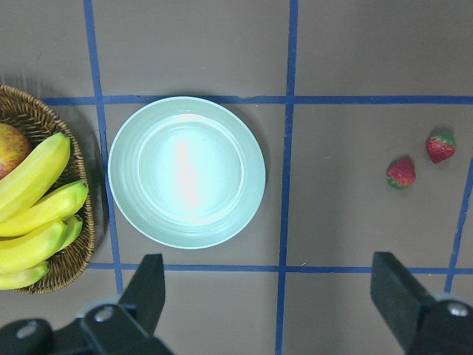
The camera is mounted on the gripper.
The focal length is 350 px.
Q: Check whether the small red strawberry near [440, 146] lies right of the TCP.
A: Yes
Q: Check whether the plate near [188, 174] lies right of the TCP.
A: No
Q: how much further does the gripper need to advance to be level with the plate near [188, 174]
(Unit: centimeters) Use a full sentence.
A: The axial distance from the jaws to the plate near [188, 174] is 29.0 centimeters.
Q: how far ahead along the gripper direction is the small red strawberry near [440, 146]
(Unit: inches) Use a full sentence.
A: The approach depth from the fingertips to the small red strawberry near [440, 146] is about 10.6 inches.
